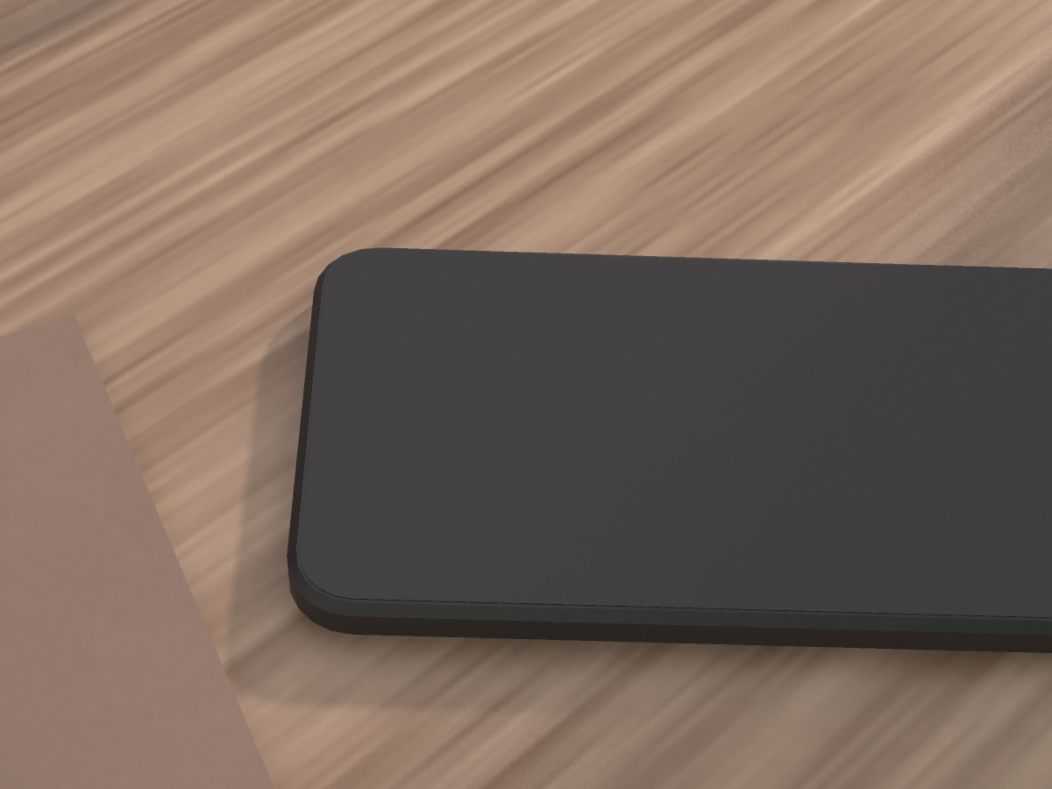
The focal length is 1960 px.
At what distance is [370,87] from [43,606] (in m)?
0.126

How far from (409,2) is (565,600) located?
0.485 ft

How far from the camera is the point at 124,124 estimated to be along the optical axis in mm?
360

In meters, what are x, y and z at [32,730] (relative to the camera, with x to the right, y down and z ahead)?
(-0.070, 0.048, 0.277)

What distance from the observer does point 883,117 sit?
36.9 cm

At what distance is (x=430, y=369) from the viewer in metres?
0.315

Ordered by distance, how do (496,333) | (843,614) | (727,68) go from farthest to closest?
(727,68) > (496,333) > (843,614)

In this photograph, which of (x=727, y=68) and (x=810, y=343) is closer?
(x=810, y=343)

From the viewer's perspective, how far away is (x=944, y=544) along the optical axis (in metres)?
0.297

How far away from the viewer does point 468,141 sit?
0.361 meters

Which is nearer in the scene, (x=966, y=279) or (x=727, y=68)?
(x=966, y=279)

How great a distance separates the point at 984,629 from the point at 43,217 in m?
0.175

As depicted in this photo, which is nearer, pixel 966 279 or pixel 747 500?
pixel 747 500

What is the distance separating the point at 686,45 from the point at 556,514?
12.2cm

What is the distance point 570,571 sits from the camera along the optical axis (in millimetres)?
292

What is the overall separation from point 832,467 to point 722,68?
0.103 m

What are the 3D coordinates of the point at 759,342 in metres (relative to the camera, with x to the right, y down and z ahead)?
(0.038, -0.009, 0.322)

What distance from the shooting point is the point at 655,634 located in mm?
290

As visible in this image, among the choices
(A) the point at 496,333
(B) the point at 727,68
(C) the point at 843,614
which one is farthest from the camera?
(B) the point at 727,68

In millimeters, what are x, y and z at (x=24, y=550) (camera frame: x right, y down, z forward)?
(-76, 24, 297)

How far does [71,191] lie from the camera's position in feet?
1.145

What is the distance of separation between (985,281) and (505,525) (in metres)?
0.097

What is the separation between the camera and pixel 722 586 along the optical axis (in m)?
0.291
